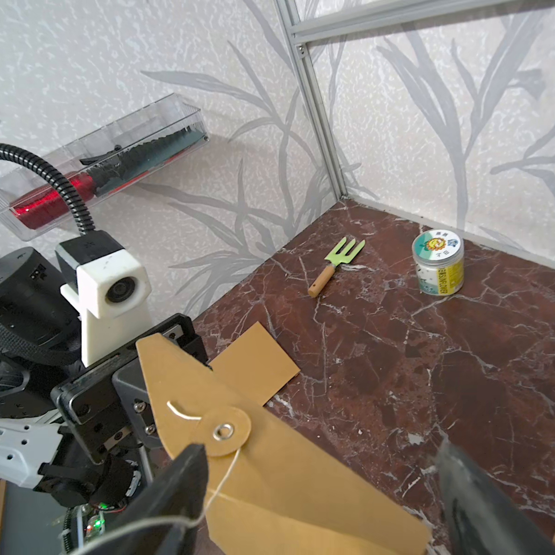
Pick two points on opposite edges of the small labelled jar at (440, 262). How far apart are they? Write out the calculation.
True size ≈ 7.7 cm
Edges: (416, 262), (463, 262)
Size in the image = 463 − 416 = 47 px
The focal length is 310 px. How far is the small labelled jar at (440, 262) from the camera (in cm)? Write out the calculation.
Depth = focal length × true size / size in the image = 310 × 7.7 / 47 = 50.8 cm
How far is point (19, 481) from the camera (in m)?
0.39
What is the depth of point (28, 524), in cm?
53.0
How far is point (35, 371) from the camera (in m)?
0.27
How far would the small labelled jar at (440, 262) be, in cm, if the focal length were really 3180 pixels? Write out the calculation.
Depth = focal length × true size / size in the image = 3180 × 7.7 / 47 = 521.0 cm
